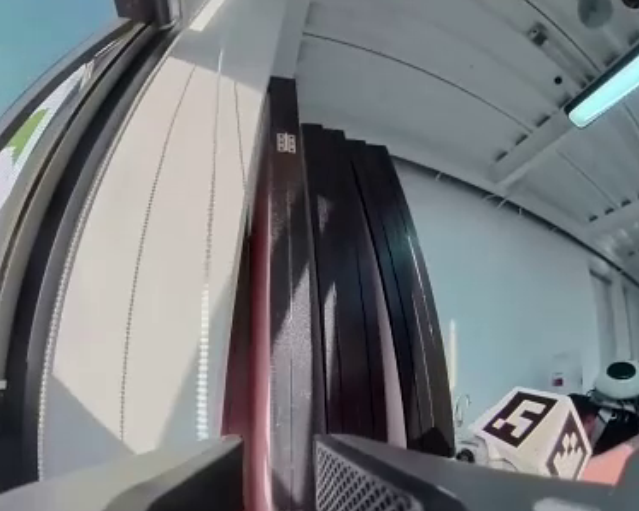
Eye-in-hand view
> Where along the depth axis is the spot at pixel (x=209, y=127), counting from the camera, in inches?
16 in
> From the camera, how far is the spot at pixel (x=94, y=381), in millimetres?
216 mm
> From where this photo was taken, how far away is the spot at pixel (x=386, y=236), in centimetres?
63 cm
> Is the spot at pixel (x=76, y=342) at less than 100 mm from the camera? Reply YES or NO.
NO
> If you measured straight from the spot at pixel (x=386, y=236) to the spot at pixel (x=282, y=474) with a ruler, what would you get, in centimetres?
53 cm
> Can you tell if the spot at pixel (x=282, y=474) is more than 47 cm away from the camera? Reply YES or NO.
NO
